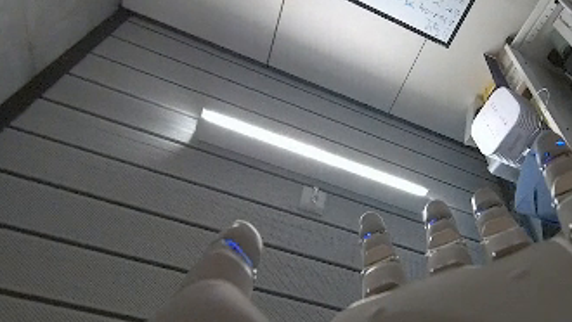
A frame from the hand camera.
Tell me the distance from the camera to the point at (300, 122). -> Approximately 7.5 feet.
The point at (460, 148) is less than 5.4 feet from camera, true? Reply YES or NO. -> NO
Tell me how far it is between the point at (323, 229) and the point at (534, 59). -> Best guess: 4.9 feet.
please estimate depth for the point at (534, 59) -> Maybe 6.4 feet.
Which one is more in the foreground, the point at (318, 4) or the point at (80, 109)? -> The point at (80, 109) is in front.
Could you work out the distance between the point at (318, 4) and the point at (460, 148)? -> Roughly 4.4 feet.
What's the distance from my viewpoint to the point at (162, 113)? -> Close to 6.7 feet.
